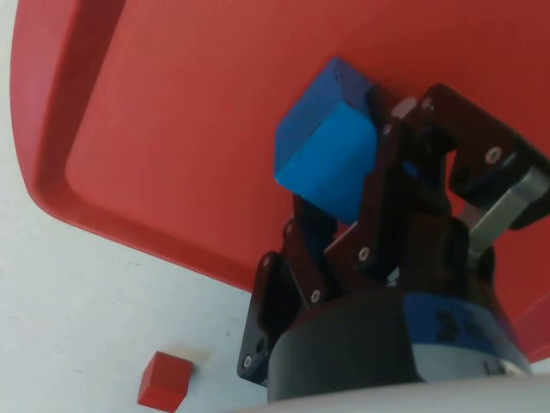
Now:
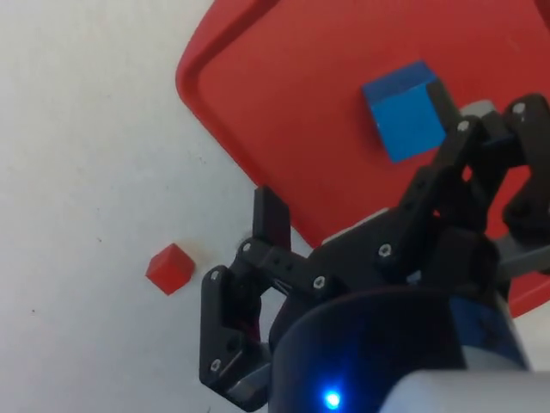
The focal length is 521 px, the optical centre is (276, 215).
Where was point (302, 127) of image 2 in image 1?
[226, 187]
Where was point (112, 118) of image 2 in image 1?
[7, 257]
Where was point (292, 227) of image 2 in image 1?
hidden
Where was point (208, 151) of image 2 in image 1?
[132, 251]
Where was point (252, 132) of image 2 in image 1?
[169, 214]
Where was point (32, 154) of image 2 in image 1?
out of view
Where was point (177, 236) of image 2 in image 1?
[156, 343]
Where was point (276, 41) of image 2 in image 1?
[130, 102]
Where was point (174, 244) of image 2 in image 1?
[158, 352]
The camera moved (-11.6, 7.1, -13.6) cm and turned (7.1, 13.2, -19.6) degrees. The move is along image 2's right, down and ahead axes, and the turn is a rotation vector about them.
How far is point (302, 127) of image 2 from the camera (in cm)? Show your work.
Match in image 1: (226, 187)
Lens distortion: small
Corrected for the turn = (226, 187) rotated by (-7.1, -13.2, 19.6) degrees = (104, 214)
Disparity in x = 104 - 302 = -198 px
Pixels from centre = 104 - 276 = -172 px
Depth = (focal length * move right - pixels from centre * move ahead) / disparity = (521 * (-11.6) - (-172) * (-13.6)) / (-198) = (-6043.6 - 2339.2) / (-198) = -8382.8 / (-198) = 42.3 cm
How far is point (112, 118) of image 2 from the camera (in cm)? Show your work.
Match in image 1: (7, 257)
Lens distortion: small
Corrected for the turn = (7, 257) rotated by (-7.1, -13.2, 19.6) degrees = (-180, 202)
Disparity in x = -180 - 112 = -292 px
Pixels from centre = -180 - 276 = -456 px
Depth = (focal length * move right - pixels from centre * move ahead) / disparity = (521 * (-11.6) - (-456) * (-13.6)) / (-292) = (-6043.6 - 6201.6) / (-292) = -12245.2 / (-292) = 41.9 cm
